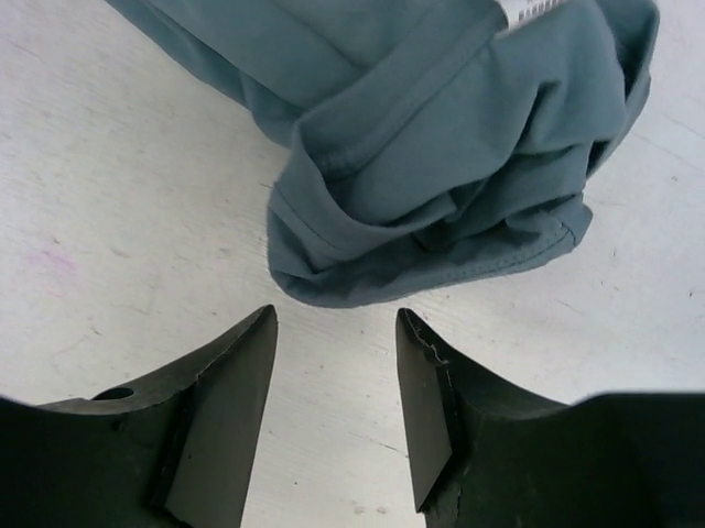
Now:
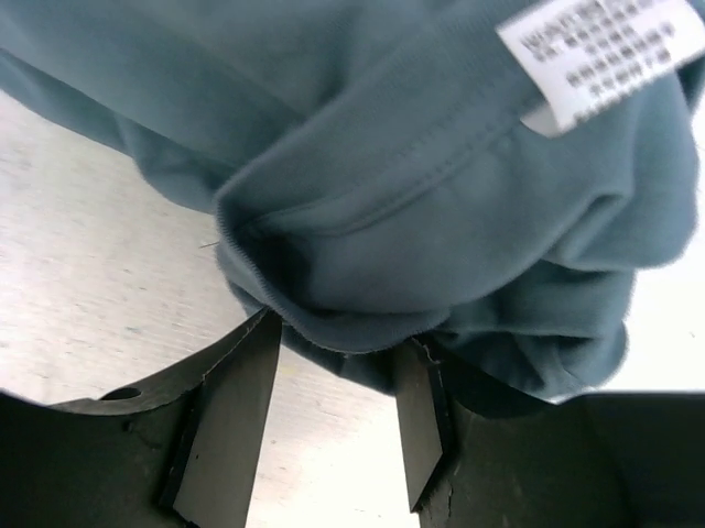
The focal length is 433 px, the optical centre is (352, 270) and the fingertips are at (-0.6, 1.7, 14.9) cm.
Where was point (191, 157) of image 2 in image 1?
[288, 108]
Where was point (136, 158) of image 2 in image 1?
[251, 110]
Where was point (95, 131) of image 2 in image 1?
[227, 87]
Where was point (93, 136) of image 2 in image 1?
[225, 92]
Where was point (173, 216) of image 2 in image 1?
[268, 157]
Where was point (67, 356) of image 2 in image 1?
[171, 270]
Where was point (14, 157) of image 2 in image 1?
[165, 109]
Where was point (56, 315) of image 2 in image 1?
[170, 234]
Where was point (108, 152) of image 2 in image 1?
[232, 105]
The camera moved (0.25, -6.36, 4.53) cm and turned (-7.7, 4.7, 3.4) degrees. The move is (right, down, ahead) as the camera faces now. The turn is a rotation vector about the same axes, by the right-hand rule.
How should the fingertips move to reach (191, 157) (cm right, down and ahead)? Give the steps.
Same point in image 1: (288, 108)
Lens distortion: small
Corrected for the turn = (288, 108) rotated by (7.7, -4.7, -3.4) degrees = (234, 40)
Shift in y = 40 - 157 = -117 px
Pixels from centre = 40 - 270 = -230 px
Depth = (focal length * move down - pixels from centre * move ahead) / shift = (433 * (-6.36) - (-230) * 4.53) / (-117) = (-2753.88 - (-1041.9)) / (-117) = -1711.98 / (-117) = 14.6 cm
Right of the camera = (x - centre x) * depth / focal length = (191 - 352) * 14.6 / 433 = -5.4 cm
Down from the camera = (y - centre y) * depth / focal length = (157 - 270) * 14.6 / 433 = -3.8 cm
From the fingertips = (right, down, depth) - fingertips = (-5.4, -3.8, 14.6) - (-0.6, 1.7, 14.9) = (-4.8, -5.5, -0.3) cm
If I closed now, would that point be between the fingertips? no
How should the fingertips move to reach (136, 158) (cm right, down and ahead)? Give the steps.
Same point in image 1: (251, 110)
Lens distortion: small
Corrected for the turn = (251, 110) rotated by (7.7, -4.7, -3.4) degrees = (193, 43)
Shift in y = 43 - 158 = -115 px
Pixels from centre = 43 - 270 = -227 px
Depth = (focal length * move down - pixels from centre * move ahead) / shift = (433 * (-6.36) - (-227) * 4.53) / (-115) = (-2753.88 - (-1028.31)) / (-115) = -1725.57 / (-115) = 15.0 cm
Right of the camera = (x - centre x) * depth / focal length = (136 - 352) * 15.0 / 433 = -7.5 cm
Down from the camera = (y - centre y) * depth / focal length = (158 - 270) * 15.0 / 433 = -3.9 cm
From the fingertips = (right, down, depth) - fingertips = (-7.5, -3.9, 15.0) - (-0.6, 1.7, 14.9) = (-6.9, -5.6, 0.1) cm
If I closed now, would that point be between the fingertips? no
